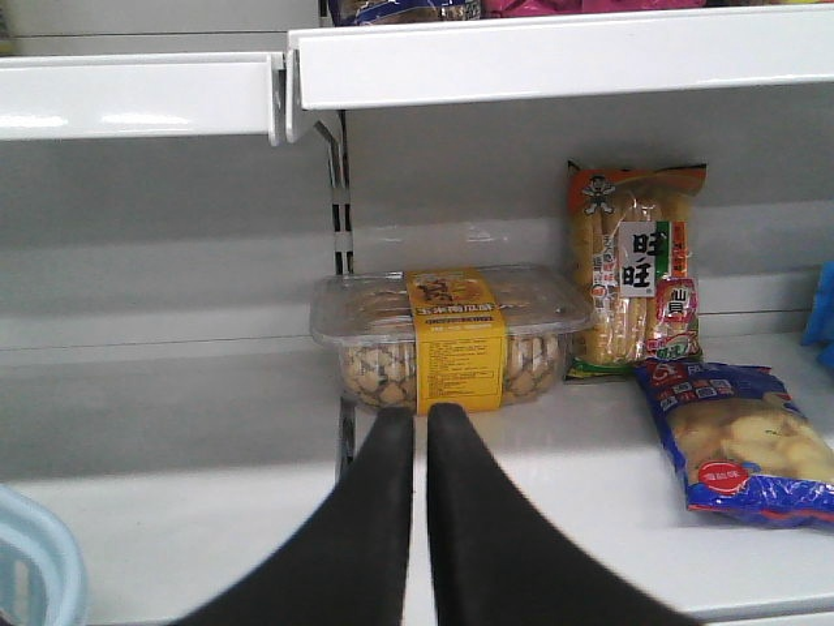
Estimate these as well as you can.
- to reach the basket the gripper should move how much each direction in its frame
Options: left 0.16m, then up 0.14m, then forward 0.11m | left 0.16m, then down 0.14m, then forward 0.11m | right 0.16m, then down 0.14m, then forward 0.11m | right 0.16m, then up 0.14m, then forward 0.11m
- left 0.16m, then down 0.14m, then forward 0.11m
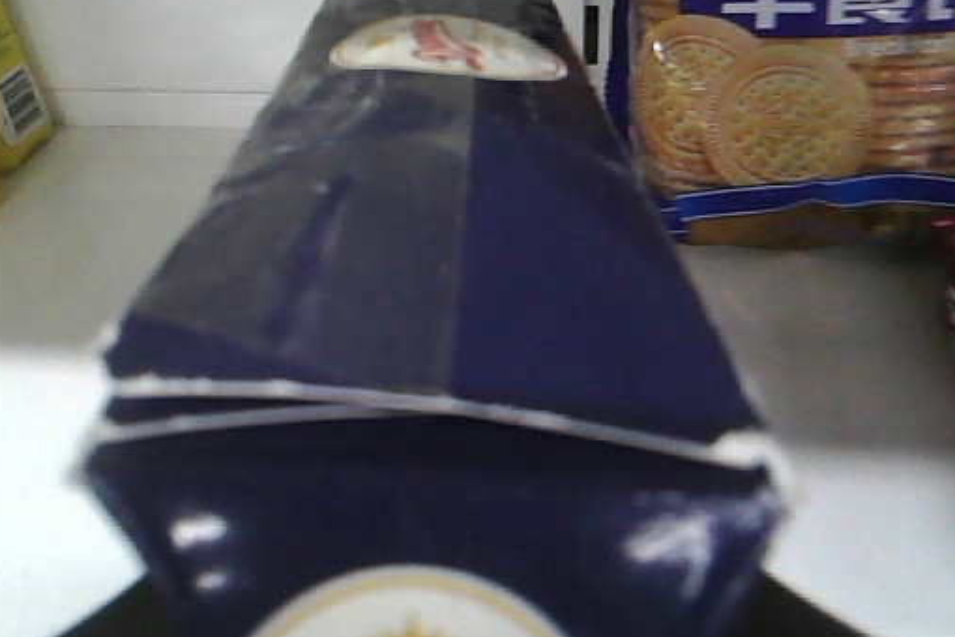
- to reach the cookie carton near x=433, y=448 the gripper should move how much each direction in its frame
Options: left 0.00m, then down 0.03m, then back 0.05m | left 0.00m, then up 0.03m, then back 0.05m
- left 0.00m, then up 0.03m, then back 0.05m
